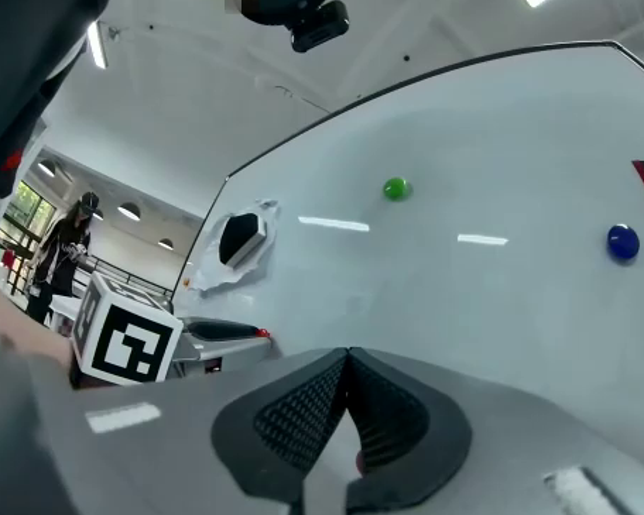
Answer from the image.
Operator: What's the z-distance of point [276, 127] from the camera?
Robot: ~2767 millimetres.
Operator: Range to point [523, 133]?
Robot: ~151 millimetres.
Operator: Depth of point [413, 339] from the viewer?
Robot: ~165 millimetres.
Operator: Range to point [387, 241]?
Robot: ~221 millimetres.
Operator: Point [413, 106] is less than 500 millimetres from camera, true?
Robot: Yes.
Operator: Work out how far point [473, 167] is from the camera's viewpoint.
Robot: ~182 millimetres.
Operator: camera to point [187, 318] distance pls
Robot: ~254 millimetres.
